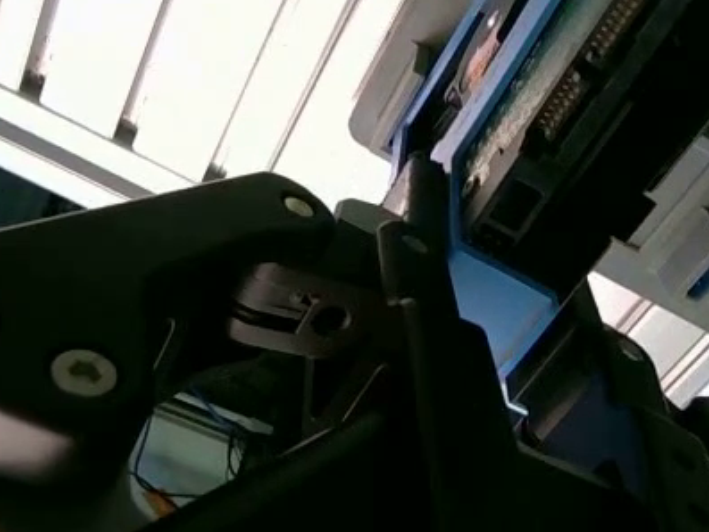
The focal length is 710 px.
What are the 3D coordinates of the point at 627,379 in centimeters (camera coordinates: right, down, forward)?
(4.6, 1.9, 11.4)

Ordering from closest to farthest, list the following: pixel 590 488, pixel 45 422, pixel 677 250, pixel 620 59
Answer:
pixel 45 422 < pixel 590 488 < pixel 620 59 < pixel 677 250

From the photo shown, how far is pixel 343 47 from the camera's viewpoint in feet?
0.912

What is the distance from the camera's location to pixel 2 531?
68 millimetres

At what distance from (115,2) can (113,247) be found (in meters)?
0.222

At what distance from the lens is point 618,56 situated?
4.46 inches

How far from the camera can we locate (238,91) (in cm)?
29.3

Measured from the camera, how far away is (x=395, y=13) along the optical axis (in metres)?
0.268

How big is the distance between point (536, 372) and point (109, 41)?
22.9 centimetres

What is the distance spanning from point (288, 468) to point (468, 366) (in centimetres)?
2.8

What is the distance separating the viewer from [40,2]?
0.284 metres

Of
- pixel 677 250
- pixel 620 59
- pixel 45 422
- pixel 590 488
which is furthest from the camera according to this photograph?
pixel 677 250

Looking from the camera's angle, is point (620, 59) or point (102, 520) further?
point (620, 59)

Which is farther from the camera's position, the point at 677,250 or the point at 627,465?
the point at 677,250

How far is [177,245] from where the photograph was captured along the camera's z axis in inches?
3.78

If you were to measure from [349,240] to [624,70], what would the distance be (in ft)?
0.176

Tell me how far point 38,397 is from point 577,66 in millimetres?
95

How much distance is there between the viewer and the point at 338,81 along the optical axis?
28.5 centimetres

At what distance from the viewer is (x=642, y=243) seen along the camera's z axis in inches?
11.25

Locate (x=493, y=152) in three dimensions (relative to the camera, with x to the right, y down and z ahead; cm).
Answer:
(2.8, -2.2, 13.8)

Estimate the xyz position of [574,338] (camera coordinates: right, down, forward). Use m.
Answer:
(0.041, 0.014, 0.130)

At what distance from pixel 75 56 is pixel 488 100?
0.204 meters
